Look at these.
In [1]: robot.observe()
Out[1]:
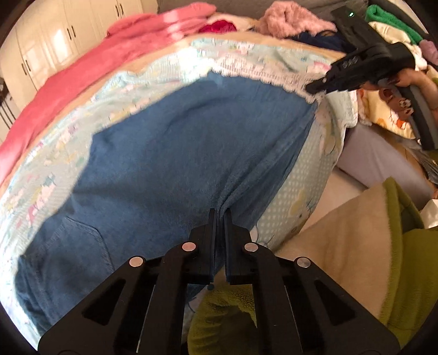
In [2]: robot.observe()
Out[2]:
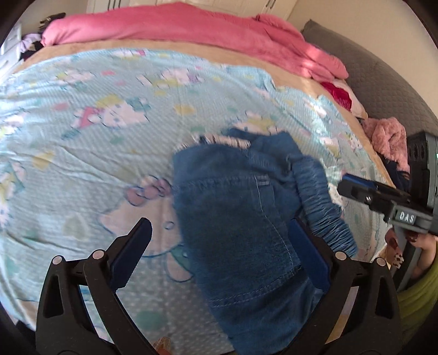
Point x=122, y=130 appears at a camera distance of 0.182 m.
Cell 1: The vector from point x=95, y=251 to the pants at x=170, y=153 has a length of 0.130 m.
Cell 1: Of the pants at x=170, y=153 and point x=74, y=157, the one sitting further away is point x=74, y=157.
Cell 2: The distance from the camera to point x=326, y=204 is 0.123 m.
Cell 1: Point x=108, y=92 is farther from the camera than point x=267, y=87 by 0.127 m.
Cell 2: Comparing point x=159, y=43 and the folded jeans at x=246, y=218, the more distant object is point x=159, y=43.
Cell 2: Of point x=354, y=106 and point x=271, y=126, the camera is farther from point x=354, y=106.
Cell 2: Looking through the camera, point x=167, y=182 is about 0.162 m away.
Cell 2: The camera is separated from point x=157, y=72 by 0.281 m.
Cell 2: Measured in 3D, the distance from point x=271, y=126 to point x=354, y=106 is 0.996 m.
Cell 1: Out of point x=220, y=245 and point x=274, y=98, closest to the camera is point x=220, y=245.
